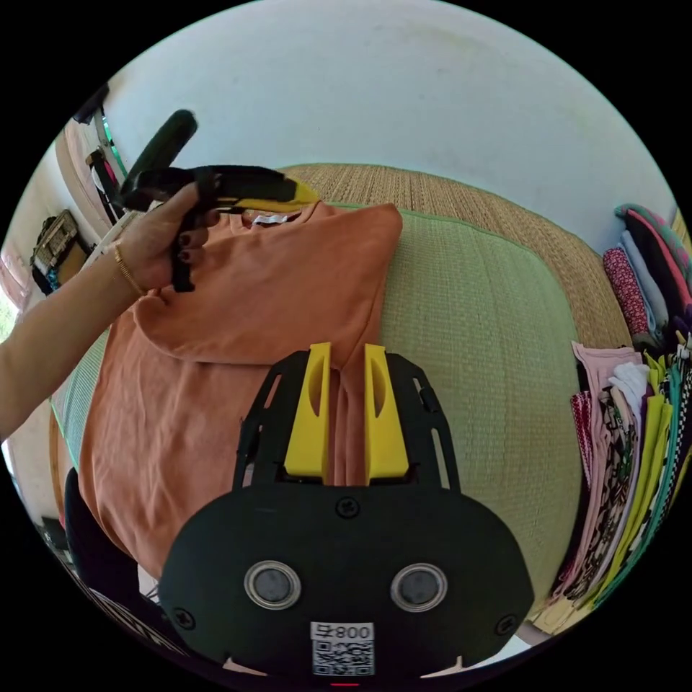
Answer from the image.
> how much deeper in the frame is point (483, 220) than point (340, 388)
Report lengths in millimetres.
approx. 140 mm
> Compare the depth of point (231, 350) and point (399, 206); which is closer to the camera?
point (231, 350)
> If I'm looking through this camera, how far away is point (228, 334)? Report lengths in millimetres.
approx. 228 mm
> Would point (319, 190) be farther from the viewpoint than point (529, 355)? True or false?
true
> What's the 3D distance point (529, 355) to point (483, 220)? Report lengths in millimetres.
approx. 333 mm
